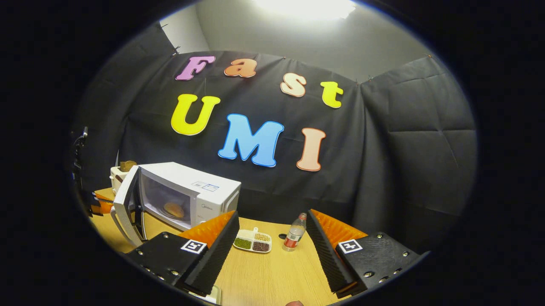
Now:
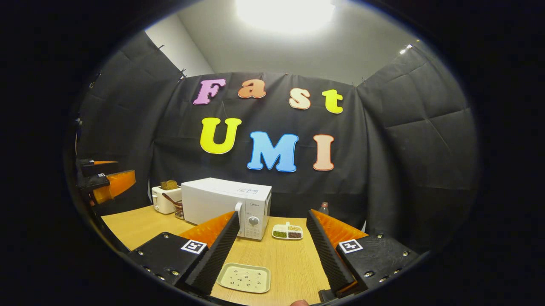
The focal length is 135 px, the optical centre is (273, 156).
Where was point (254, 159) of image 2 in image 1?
[227, 146]
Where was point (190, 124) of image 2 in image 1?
[166, 100]
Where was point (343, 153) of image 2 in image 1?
[334, 154]
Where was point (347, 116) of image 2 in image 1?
[345, 113]
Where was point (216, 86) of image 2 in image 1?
[204, 62]
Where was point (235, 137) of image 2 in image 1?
[209, 118]
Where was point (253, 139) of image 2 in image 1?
[230, 122]
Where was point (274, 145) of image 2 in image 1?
[253, 132]
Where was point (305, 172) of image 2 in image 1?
[285, 170]
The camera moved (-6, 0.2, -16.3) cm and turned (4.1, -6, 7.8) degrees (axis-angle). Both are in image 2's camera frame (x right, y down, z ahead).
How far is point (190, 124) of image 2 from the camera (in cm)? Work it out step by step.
In image 1: (166, 100)
Lens distortion: too large to triangulate
Depth by eye ≈ 97.4 cm
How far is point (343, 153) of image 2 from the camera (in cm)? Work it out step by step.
In image 1: (334, 154)
Lens distortion: too large to triangulate
Depth by eye ≈ 94.4 cm
